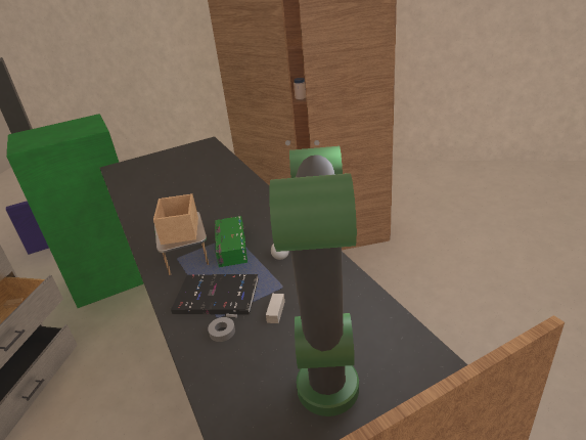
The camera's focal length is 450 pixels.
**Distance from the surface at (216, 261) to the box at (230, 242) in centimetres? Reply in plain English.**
They're about 8 cm apart.

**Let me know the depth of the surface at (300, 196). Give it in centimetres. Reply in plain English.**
Close to 59 cm.

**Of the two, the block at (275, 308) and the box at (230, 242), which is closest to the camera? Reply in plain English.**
It looks like the block is nearer.

